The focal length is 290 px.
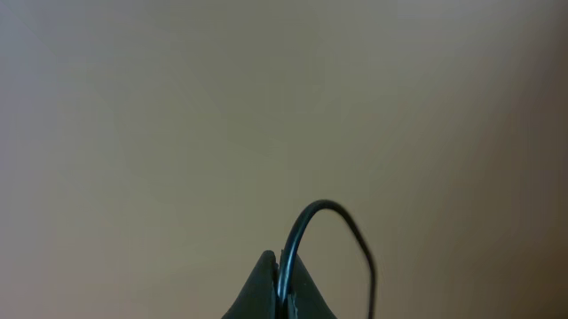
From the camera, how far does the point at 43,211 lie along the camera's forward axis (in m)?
0.401

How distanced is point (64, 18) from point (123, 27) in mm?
64

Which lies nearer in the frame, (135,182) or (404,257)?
(135,182)

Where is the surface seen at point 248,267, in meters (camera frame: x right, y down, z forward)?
(-0.048, 0.162, 0.430)

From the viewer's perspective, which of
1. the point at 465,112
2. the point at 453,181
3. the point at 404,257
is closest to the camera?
the point at 465,112

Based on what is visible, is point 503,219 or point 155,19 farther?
point 503,219

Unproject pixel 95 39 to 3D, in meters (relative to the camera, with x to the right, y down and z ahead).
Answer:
(-0.208, -0.134, 0.319)

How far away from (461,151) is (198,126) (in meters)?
0.330

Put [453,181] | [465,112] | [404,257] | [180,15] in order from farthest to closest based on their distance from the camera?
[404,257] > [453,181] > [465,112] > [180,15]

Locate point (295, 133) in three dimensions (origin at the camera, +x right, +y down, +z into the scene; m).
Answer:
(0.017, -0.031, 0.356)

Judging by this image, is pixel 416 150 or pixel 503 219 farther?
pixel 503 219

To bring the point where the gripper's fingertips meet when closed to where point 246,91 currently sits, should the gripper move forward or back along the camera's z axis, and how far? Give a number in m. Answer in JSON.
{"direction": "forward", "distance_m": 0.244}

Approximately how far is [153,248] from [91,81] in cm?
24.1

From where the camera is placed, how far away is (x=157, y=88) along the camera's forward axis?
0.338m

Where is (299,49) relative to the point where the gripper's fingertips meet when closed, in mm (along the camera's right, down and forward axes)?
(21, -157, 226)

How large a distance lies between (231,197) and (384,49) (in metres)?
0.262

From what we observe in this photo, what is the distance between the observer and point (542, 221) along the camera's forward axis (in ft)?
1.275

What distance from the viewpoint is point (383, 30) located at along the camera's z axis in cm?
31.3

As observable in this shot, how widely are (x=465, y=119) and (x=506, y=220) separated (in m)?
0.164

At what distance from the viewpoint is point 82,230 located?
1.353ft

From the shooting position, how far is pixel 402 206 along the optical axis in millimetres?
388

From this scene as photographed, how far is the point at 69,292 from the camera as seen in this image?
0.455 metres

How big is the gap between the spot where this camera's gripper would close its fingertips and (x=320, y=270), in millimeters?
365

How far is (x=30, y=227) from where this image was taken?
411mm

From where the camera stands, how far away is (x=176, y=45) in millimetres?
321

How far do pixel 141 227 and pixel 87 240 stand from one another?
0.289ft

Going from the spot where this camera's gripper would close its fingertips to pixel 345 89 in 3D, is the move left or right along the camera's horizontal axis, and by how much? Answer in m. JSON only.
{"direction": "right", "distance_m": 0.076}
